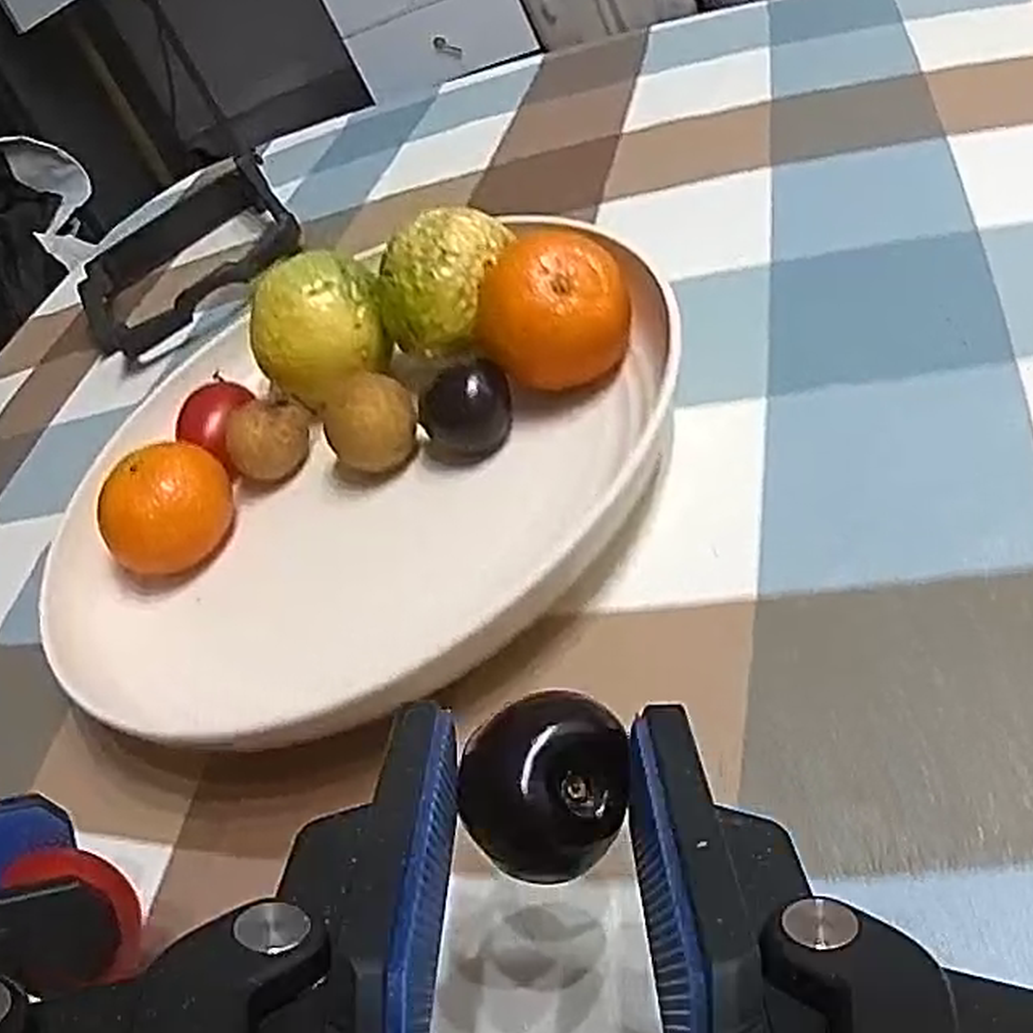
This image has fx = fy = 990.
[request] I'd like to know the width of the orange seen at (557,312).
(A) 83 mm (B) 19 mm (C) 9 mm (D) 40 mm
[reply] D
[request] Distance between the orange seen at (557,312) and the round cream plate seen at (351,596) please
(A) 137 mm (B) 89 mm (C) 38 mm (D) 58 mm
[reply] B
